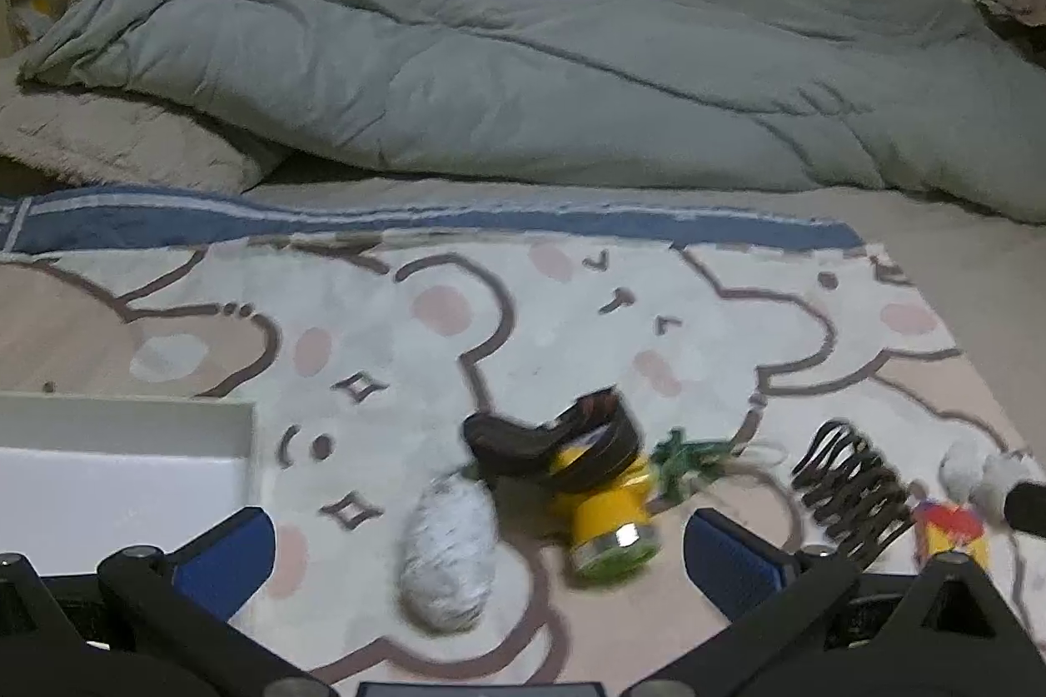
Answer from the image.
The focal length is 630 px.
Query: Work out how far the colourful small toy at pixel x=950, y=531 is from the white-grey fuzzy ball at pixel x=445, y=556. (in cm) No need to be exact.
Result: ~36 cm.
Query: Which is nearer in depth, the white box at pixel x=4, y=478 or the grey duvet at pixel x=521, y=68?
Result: The white box.
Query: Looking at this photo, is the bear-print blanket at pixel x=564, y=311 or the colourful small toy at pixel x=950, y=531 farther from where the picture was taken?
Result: The bear-print blanket.
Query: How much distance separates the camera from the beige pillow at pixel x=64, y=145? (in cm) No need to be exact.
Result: ~49 cm.
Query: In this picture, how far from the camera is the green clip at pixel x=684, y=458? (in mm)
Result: ~383 mm.
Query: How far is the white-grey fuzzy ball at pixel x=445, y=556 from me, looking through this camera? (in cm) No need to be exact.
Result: ~30 cm.
